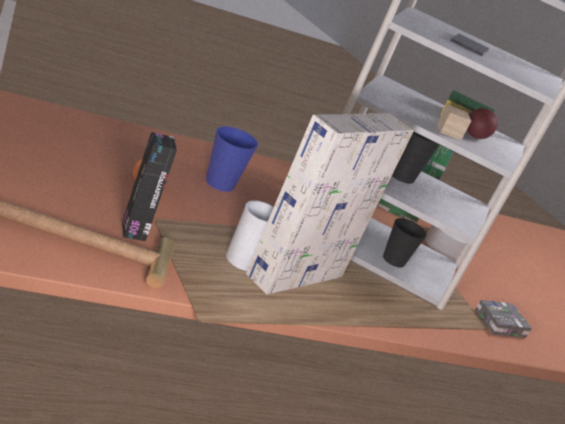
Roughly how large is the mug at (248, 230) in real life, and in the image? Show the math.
Real size ≈ 11.8 cm
Opposite edges: (234, 265), (261, 202)
Size in the image = √((261 - 234)² + (265 - 202)²) = 69 px
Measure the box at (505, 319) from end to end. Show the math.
Real size ≈ 8.8 cm
Opposite edges: (479, 316), (526, 322)
Size in the image = √((526 - 479)² + (322 - 316)²) = 47 px
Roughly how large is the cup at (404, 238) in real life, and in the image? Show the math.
Real size ≈ 9.6 cm
Opposite edges: (392, 265), (413, 221)
Size in the image = √((413 - 392)² + (265 - 221)²) = 49 px
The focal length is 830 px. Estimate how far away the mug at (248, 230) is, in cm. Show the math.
Depth = focal length · real size / size in the image = 830 · 11.8 / 69 = 141.9 cm
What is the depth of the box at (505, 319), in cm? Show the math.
Depth = focal length · real size / size in the image = 830 · 8.8 / 47 = 155.4 cm
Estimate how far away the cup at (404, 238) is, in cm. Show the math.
Depth = focal length · real size / size in the image = 830 · 9.6 / 49 = 162.6 cm
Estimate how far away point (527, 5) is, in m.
4.94
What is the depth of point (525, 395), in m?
3.12
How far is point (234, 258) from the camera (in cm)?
141.6
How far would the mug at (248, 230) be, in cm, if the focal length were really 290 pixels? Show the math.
Depth = focal length · real size / size in the image = 290 · 11.8 / 69 = 49.6 cm
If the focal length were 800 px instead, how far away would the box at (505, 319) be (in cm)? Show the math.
Depth = focal length · real size / size in the image = 800 · 8.8 / 47 = 149.8 cm
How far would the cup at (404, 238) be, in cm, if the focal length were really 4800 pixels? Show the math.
Depth = focal length · real size / size in the image = 4800 · 9.6 / 49 = 940.4 cm
